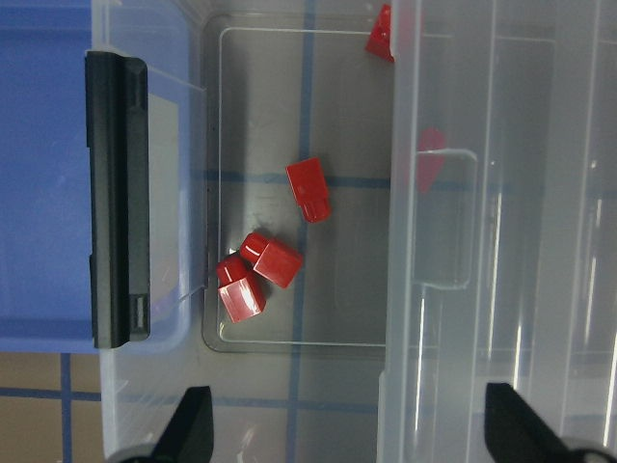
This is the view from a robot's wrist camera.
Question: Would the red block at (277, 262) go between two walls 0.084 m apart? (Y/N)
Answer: Y

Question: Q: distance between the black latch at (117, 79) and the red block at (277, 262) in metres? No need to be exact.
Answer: Around 0.21 m

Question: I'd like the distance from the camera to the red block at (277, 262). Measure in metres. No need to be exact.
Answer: Around 0.41 m

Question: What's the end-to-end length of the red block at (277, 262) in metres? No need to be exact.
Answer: Around 0.06 m

